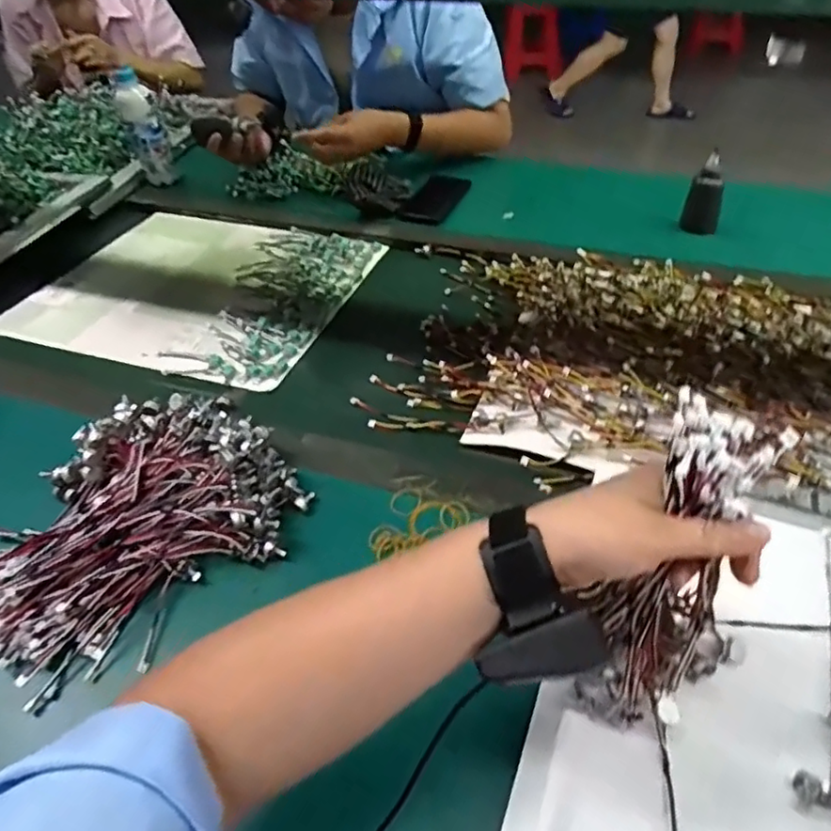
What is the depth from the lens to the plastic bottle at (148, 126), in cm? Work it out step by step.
Opposite edges: (120, 67), (167, 186)
Actual size across the view ~ 23.0 cm
Size in pixels = sqrt((167 - 120)**2 + (186 - 67)**2) = 128 px
Focal length ~ 600 px
Depth = focal length * actual size / size in pixels = 600 * 23.0 / 128 = 107.8 cm
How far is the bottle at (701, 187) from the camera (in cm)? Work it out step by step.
Opposite edges: (717, 148), (695, 235)
Actual size across the view ~ 13.7 cm
Size in pixels = sqrt((717 - 695)**2 + (235 - 148)**2) = 90 px
Depth = focal length * actual size / size in pixels = 600 * 13.7 / 90 = 91.3 cm
